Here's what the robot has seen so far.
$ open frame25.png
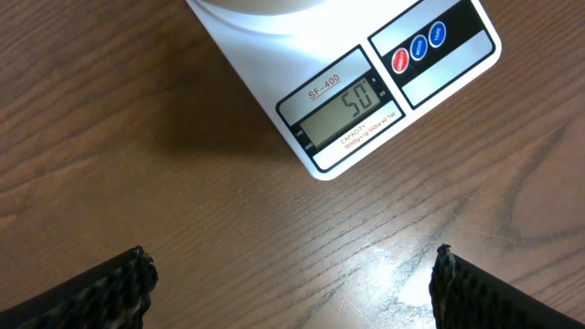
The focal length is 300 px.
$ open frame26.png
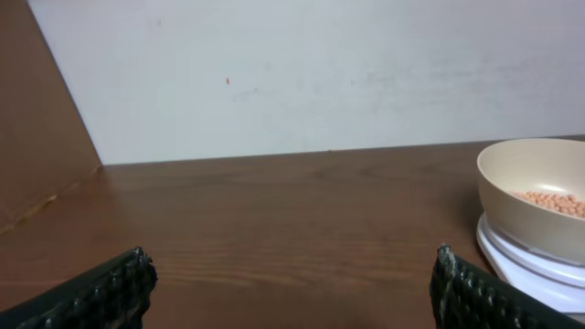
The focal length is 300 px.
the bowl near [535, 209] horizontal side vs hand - Right
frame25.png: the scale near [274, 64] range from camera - 0.187 meters
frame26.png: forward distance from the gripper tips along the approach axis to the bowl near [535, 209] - 0.138 meters
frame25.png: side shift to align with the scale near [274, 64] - 0.012 meters to the left
